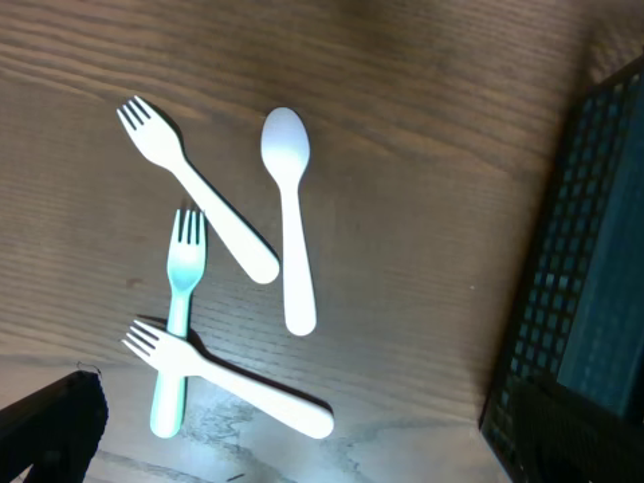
Query: The surface at (463, 464): less than 0.6 metres from camera? Reply YES or NO.
Result: YES
Query: Give the depth of the surface at (514, 357) relative to the camera. Use m.
Result: 0.306 metres
Query: What's the spatial distance between the surface at (70, 98) and the surface at (463, 464), in m?
Result: 0.389 metres
